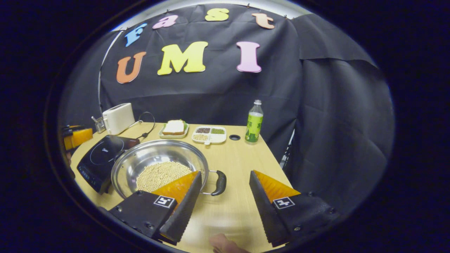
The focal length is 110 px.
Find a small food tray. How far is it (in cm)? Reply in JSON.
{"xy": [204, 136], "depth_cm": 52.7}
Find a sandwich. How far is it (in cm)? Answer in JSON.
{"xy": [175, 125], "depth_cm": 56.6}
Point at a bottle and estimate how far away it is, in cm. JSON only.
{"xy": [255, 112], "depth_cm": 43.8}
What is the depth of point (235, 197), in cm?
23.9
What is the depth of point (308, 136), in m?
0.629
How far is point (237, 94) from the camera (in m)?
0.748
